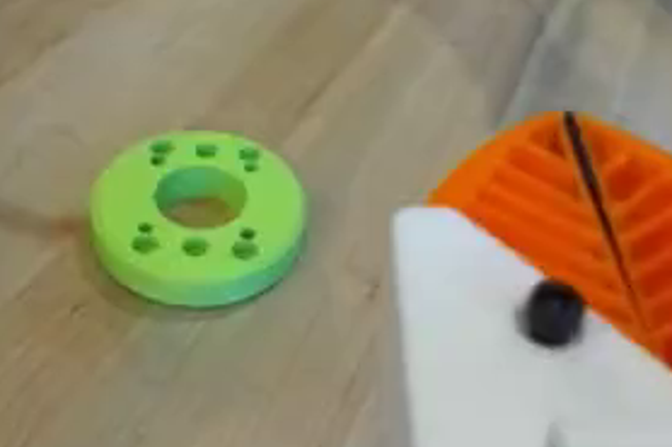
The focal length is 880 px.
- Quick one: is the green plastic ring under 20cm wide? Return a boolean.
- true
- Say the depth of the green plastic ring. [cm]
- roughly 33.7cm
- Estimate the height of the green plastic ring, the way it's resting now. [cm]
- roughly 2.0cm
